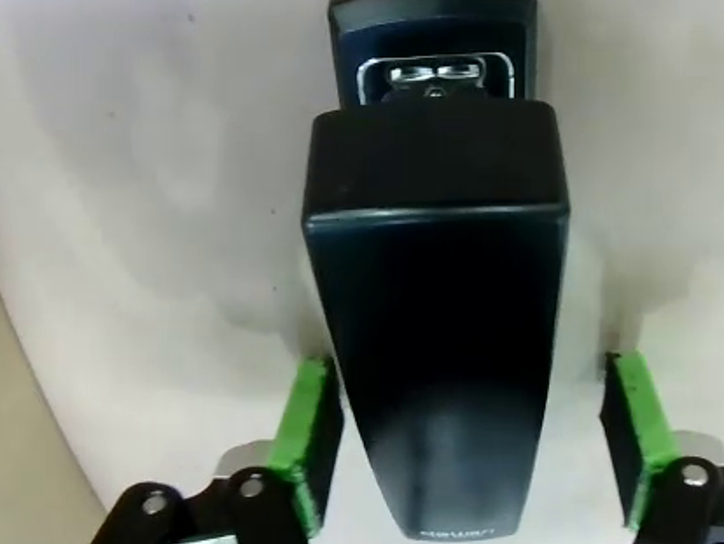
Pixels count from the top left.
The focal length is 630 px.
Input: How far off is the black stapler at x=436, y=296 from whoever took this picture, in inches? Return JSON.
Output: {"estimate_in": 3.1}
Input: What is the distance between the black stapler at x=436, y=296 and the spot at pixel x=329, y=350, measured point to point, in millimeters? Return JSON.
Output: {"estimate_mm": 69}
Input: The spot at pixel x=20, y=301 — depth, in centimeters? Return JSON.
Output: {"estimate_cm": 14.8}
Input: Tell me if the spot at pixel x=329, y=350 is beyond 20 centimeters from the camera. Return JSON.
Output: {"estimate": false}
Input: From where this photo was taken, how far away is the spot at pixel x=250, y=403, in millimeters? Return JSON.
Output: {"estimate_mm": 161}
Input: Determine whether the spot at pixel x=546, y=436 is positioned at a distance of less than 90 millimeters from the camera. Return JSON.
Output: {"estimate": false}
